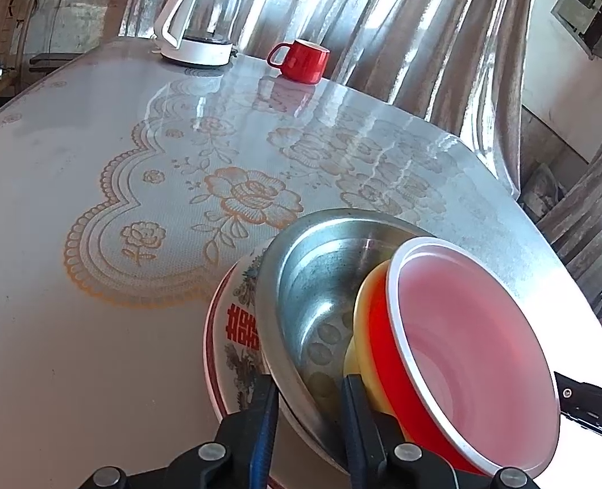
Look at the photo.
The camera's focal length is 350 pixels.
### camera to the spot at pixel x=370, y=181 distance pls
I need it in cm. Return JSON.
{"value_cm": 42.9}

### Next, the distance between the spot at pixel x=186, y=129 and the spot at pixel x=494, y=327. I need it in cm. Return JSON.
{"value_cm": 35.3}

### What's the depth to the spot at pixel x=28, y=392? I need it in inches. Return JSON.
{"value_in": 4.8}

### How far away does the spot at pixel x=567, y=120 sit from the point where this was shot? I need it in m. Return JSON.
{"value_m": 2.048}

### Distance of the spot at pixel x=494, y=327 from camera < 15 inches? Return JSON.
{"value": true}

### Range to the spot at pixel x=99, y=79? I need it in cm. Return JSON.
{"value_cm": 41.1}

